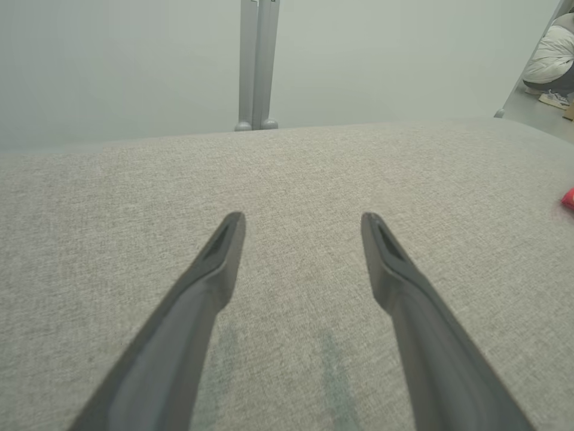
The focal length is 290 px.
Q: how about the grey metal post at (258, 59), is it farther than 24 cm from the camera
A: Yes
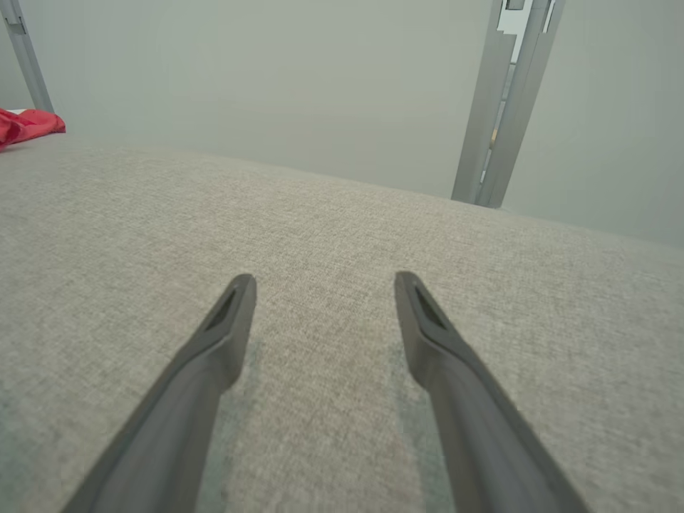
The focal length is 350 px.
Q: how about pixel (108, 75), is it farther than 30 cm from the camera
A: Yes
